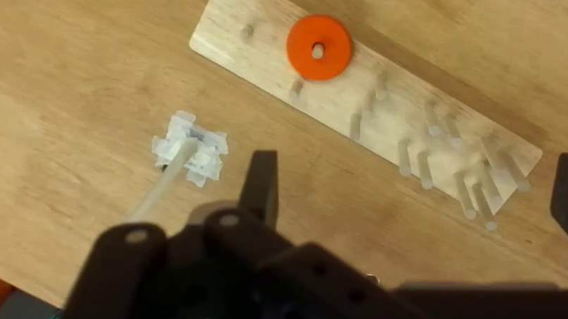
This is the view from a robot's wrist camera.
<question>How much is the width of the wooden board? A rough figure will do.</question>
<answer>0.05 metres</answer>
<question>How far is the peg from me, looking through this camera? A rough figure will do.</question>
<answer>0.28 metres</answer>
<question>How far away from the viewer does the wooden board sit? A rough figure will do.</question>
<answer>0.31 metres</answer>
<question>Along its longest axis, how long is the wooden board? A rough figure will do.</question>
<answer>0.22 metres</answer>
